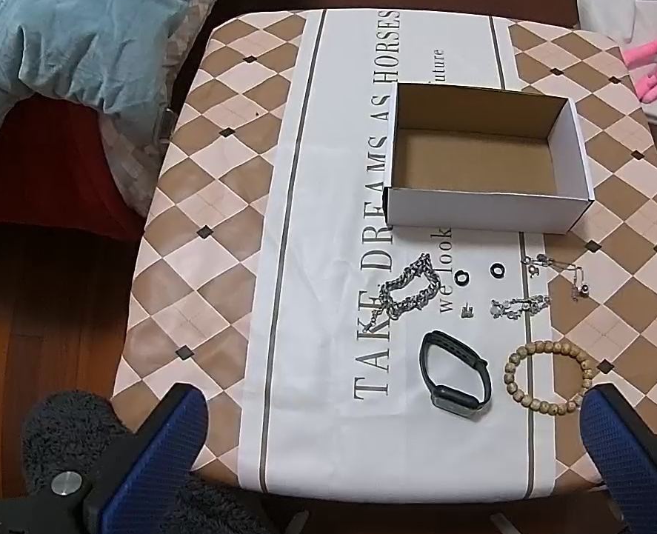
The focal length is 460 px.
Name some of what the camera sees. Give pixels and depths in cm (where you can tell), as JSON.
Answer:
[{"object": "cardboard box", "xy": [486, 204], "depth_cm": 36.2}, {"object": "wooden bead bracelet", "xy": [548, 375]}]

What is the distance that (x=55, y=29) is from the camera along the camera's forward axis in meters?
0.408

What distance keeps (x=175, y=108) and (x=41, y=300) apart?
0.609 metres

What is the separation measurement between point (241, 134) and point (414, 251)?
0.231 metres

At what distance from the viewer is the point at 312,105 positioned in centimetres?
48.5

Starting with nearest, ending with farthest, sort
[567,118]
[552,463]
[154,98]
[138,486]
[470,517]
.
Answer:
[138,486] → [552,463] → [567,118] → [154,98] → [470,517]

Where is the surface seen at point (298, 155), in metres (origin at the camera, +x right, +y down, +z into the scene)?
(-0.033, -0.115, 0.462)

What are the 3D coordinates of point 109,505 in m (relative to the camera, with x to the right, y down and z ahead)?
(-0.043, 0.045, 0.070)

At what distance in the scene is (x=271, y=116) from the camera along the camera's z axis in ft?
1.594

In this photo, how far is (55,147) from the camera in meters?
0.563

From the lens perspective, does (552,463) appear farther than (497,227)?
No

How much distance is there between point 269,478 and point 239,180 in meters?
0.289

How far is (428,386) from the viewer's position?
0.360 metres

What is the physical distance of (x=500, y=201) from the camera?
1.168 ft

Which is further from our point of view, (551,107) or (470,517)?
(470,517)

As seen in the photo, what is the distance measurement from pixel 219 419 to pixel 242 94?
1.171 feet

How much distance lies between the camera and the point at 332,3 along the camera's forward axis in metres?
1.193

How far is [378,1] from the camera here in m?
1.179
